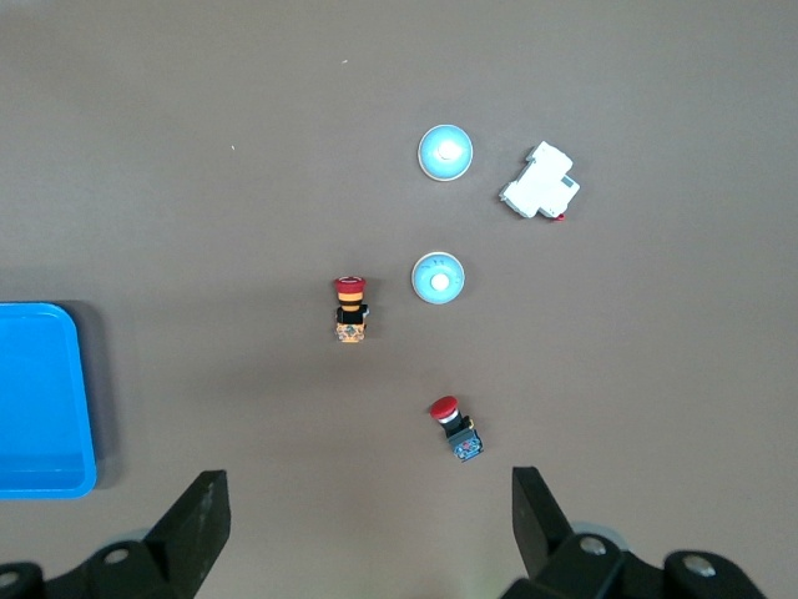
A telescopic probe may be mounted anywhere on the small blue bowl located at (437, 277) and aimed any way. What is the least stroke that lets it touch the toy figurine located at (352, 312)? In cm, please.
Around 5.7 centimeters.

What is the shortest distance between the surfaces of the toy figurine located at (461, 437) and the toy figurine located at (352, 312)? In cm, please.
Around 12.5 centimeters.

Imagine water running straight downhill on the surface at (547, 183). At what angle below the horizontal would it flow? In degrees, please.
Around 1°.

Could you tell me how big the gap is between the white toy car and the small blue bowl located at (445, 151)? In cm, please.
Around 4.7 centimeters.

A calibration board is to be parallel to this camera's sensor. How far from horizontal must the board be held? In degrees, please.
Around 10°.

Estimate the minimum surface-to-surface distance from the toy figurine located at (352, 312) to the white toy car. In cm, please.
Around 18.5 centimeters.

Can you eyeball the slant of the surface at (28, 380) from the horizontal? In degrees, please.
Around 1°.

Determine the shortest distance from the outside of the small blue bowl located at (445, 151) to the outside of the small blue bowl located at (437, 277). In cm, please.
Around 8.4 centimeters.

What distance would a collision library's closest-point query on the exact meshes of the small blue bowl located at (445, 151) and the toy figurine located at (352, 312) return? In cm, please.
Around 14.3 centimeters.

